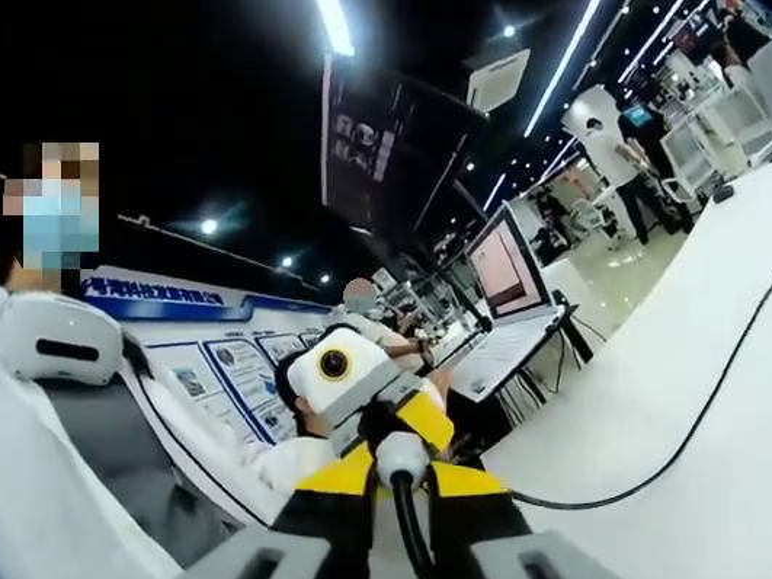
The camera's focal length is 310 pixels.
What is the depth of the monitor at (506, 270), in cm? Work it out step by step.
True span ≈ 22.2 cm
Endpoints: (487, 224), (523, 311)
Span in the image = √((523 - 487)² + (311 - 224)²) = 94 px
Distance = focal length · true span / span in the image = 310 · 22.2 / 94 = 73.2 cm
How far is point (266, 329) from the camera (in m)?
2.960
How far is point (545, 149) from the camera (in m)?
4.813
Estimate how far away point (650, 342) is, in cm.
44.9
